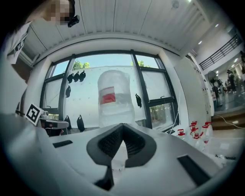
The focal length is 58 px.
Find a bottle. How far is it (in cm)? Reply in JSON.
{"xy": [113, 100], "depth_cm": 33.8}
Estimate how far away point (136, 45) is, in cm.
129.6
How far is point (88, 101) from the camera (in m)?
1.002
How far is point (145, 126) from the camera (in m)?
1.020
